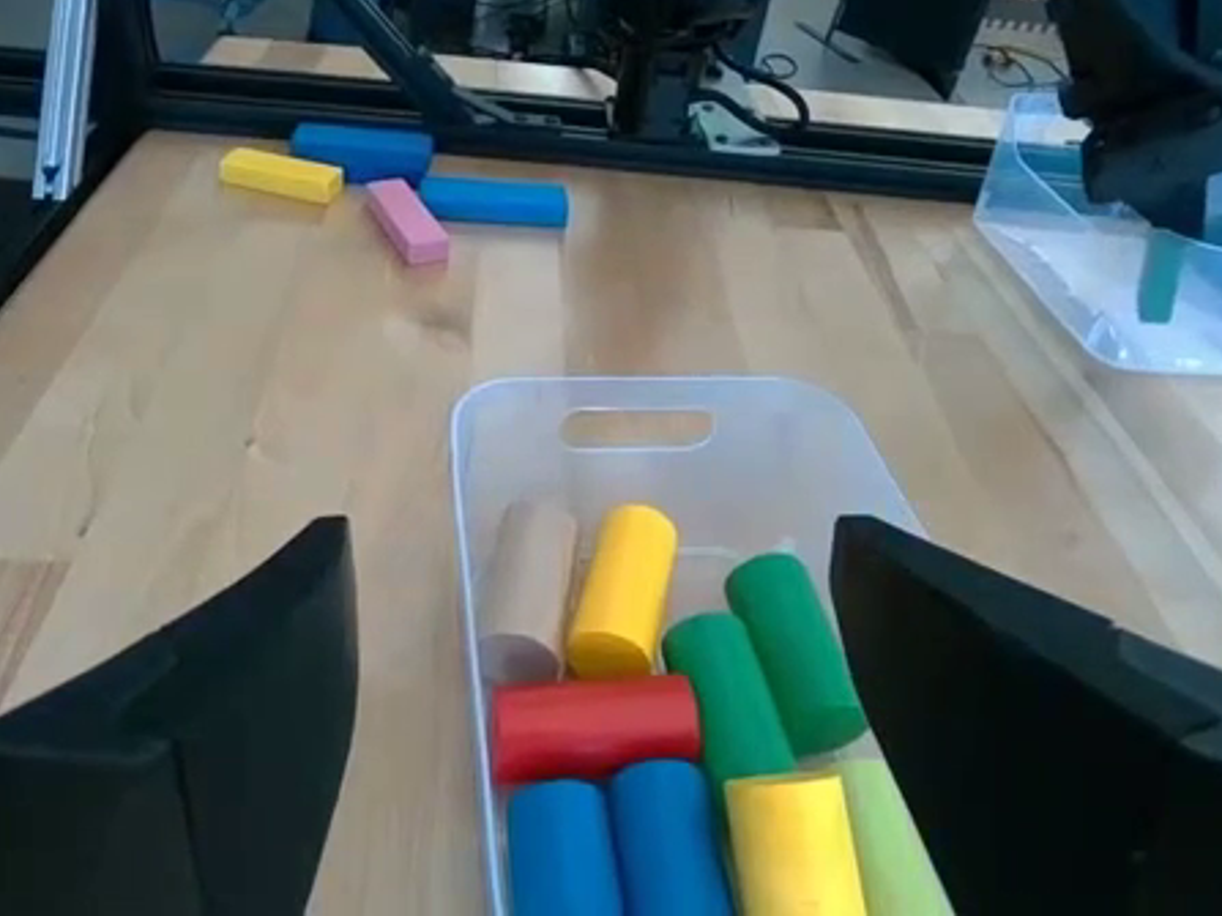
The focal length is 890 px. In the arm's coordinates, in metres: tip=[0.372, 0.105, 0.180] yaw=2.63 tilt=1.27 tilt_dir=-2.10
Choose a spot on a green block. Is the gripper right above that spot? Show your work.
Green block: pixel (772, 597)
Going straight down, the gripper lands: below the image
Error right in the image ≈ 0.089 m
Error up in the image ≈ 0.128 m
Image right, in the arm's axes = (cos(yaw), sin(yaw)) = (cos(2.63), sin(2.63)) = (-0.872, 0.490)
Image up, in the arm's axes = (-sin(yaw), cos(yaw)) = (-0.490, -0.872)
Move = error right × image right + error up × image up = 0.089 × (-0.872, 0.490) + 0.128 × (-0.490, -0.872) = (-0.140, -0.068) m
Goal = tip + move = (0.372, 0.105) + (-0.140, -0.068) = (0.232, 0.037) m
Length of the move = √((-0.140)² + (-0.068)²) = 0.156 m
Lined up (within 0.02 m)? 0.156 ≥ 0.02, so no
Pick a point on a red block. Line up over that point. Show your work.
Red block: pixel (578, 725)
Going straight down, the gripper lands: below the image
Error right in the image ≈ 0.018 m
Error up in the image ≈ 0.076 m
Image right, in the arm's axes = (cos(yaw), sin(yaw)) = (cos(2.63), sin(2.63)) = (-0.872, 0.490)
Image up, in the arm's axes = (-sin(yaw), cos(yaw)) = (-0.490, -0.872)
Move = error right × image right + error up × image up = 0.018 × (-0.872, 0.490) + 0.076 × (-0.490, -0.872) = (-0.053, -0.057) m
Goal = tip + move = (0.372, 0.105) + (-0.053, -0.057) = (0.319, 0.048) m
Length of the move = √((-0.053)² + (-0.057)²) = 0.078 m
Lined up before the move (within 0.02 m)? 0.078 ≥ 0.02, so no
